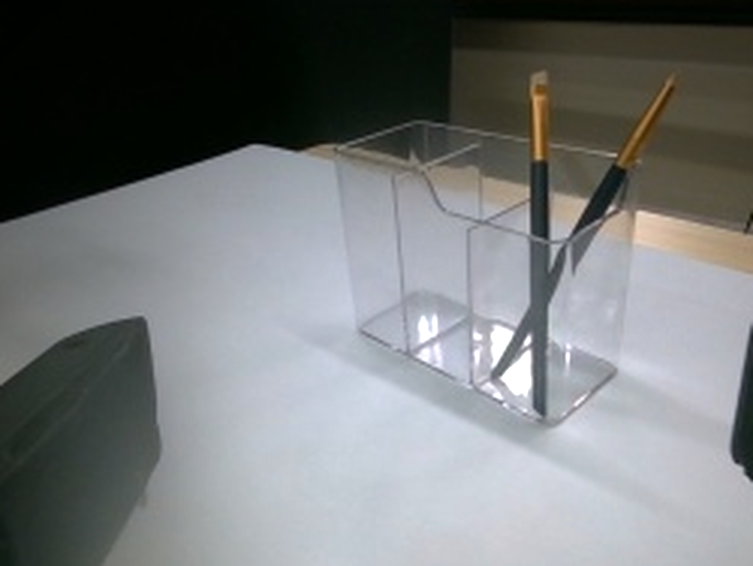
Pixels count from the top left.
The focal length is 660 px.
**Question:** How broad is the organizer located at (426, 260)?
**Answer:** 13.4 cm, roughly.

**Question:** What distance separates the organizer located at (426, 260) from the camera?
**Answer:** The depth is 28.9 cm.

